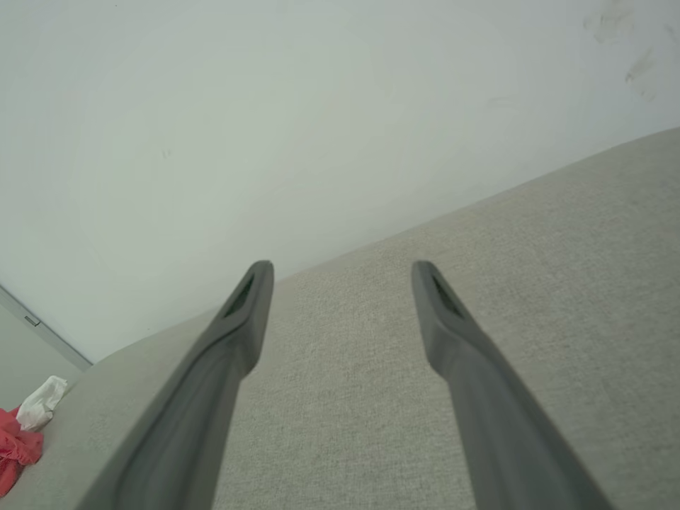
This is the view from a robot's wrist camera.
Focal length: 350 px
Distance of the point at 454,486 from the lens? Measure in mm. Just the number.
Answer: 193
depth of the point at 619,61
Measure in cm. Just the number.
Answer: 49.5
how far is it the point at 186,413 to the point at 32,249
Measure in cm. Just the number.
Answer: 100.7
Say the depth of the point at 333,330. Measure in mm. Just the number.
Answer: 353
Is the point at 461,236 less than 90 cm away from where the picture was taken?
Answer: Yes
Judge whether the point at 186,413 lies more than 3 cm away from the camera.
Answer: Yes
